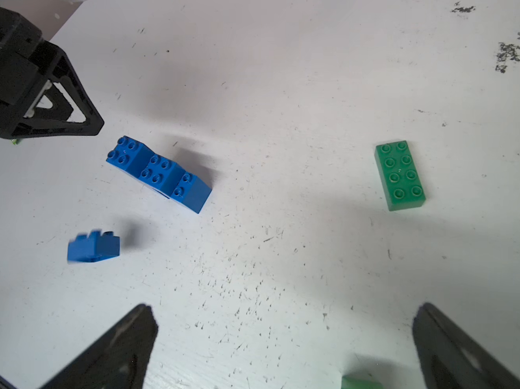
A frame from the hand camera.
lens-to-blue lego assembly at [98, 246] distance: 26.4 centimeters
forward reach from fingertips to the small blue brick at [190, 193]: 18.5 centimeters
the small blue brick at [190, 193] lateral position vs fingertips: left 10.5 centimeters
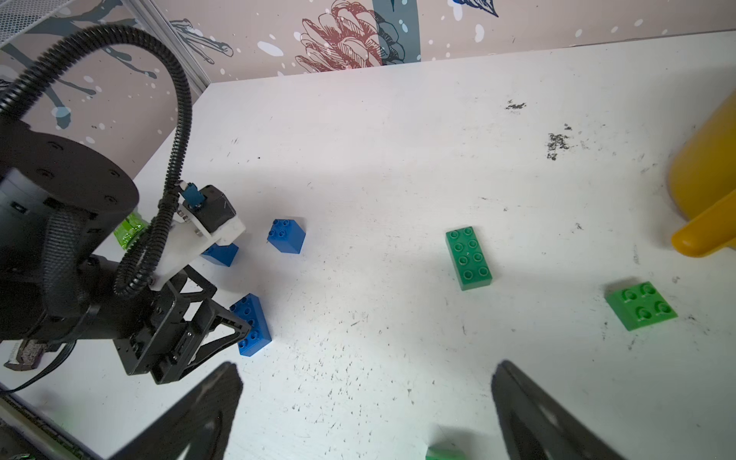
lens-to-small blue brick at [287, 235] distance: 34.9 centimeters
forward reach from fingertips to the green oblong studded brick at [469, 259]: 18.3 centimeters
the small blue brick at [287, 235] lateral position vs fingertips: left 10.8 centimeters
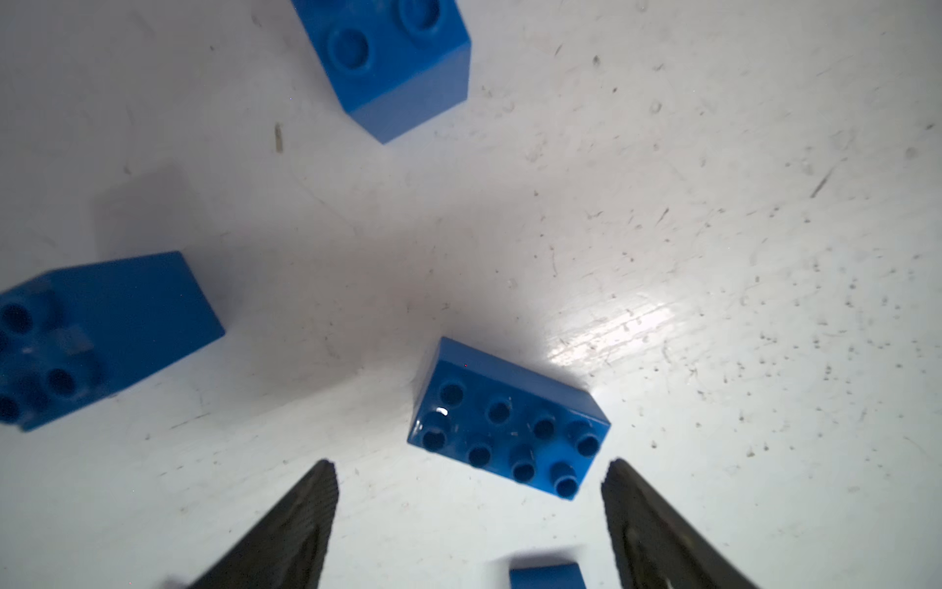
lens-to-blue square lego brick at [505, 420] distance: 10.7 centimeters
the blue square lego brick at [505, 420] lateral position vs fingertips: right 1.2 centimeters
